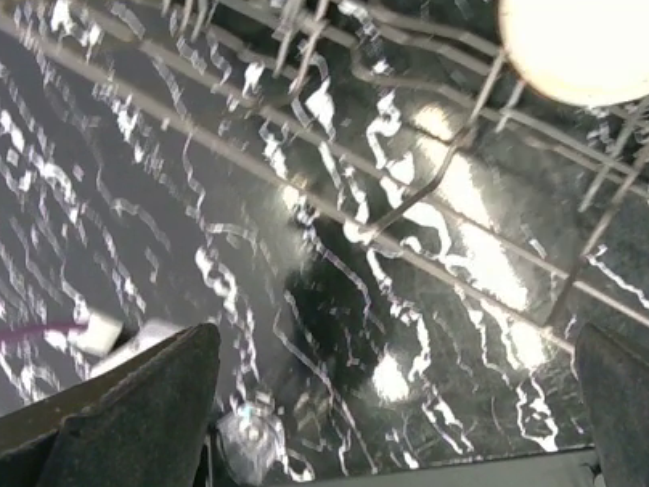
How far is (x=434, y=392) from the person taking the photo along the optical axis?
0.41 metres

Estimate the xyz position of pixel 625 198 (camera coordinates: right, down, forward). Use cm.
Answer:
(15.4, -2.3, 30.6)

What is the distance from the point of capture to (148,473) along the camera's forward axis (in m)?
0.11

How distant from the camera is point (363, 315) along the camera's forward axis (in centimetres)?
41.7

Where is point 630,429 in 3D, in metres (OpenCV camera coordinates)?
(0.056, 0.034, 0.108)

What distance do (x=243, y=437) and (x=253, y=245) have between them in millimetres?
167

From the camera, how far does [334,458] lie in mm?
484

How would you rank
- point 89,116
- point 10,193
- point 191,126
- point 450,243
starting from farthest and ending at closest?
point 10,193, point 89,116, point 191,126, point 450,243

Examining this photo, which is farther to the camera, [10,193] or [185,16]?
[10,193]

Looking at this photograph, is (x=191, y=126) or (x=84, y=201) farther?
(x=84, y=201)

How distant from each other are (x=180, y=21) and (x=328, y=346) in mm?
230

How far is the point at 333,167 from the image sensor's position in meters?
0.39

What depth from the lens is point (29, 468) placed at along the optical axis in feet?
0.26

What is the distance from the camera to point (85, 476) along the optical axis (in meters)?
0.09

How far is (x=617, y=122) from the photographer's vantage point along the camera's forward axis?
29.4 centimetres

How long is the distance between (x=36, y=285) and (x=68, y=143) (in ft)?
0.51

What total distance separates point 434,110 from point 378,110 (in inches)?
1.34

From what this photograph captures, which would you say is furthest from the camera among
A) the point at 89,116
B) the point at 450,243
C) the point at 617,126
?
the point at 89,116

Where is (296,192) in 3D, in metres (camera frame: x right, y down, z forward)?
(-0.017, -0.033, 0.406)

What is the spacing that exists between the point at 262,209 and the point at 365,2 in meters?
0.15

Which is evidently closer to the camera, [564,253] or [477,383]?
[564,253]

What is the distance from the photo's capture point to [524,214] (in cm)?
33.6

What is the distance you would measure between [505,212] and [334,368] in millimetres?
176
